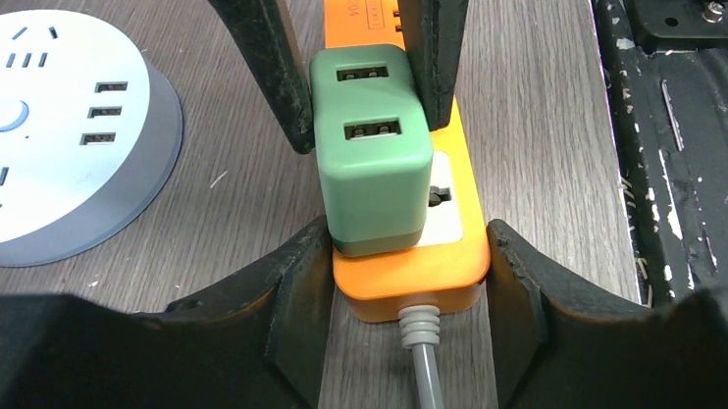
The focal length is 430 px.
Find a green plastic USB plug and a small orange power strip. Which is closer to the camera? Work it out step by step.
Green plastic USB plug: pixel (374, 146), depth ≈ 9.1 cm
Small orange power strip: pixel (389, 281), depth ≈ 12.3 cm
Comparison: 9.1 < 12.3
Closer: green plastic USB plug
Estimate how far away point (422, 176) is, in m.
0.094
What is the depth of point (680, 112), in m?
0.195
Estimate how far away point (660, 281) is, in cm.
16.2
